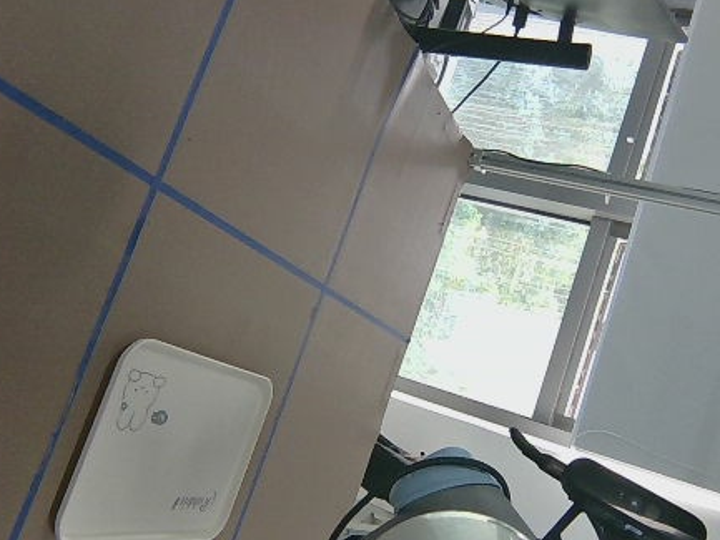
From where the camera stands, is point [378, 281] or point [665, 461] closer?
(a) point [665, 461]
(b) point [378, 281]
(b) point [378, 281]
From point [665, 461], how far is point [87, 12]?
(a) 204.8 cm
(b) 317.1 cm
(a) 204.8 cm
Tell me the distance from the camera to point [371, 82].
(a) 204.8 cm
(b) 110.4 cm
(b) 110.4 cm
Given point [193, 105] and point [87, 12], return the one farther from the camera.
(a) point [87, 12]
(b) point [193, 105]
(b) point [193, 105]
Estimate the distance between the camera and point [5, 162].
(a) 62.1 cm
(b) 15.6 cm
(c) 31.1 cm
(d) 124.1 cm
(a) 62.1 cm
